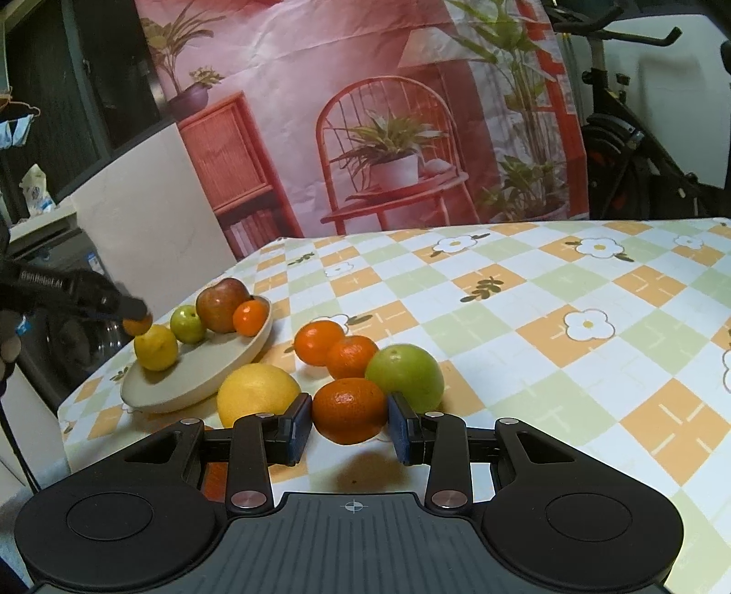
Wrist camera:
more remote of the tangerine at 349,410 and the green apple at 405,371 = The green apple
camera-to-point at 455,171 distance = 92 centimeters
measured depth of the point at 393,405 = 13 centimeters
the point at 444,405/the point at 135,185 farther from lens = The point at 135,185
the point at 584,401 camera distance = 16 centimeters
measured depth of the point at 600,209 = 101 centimeters
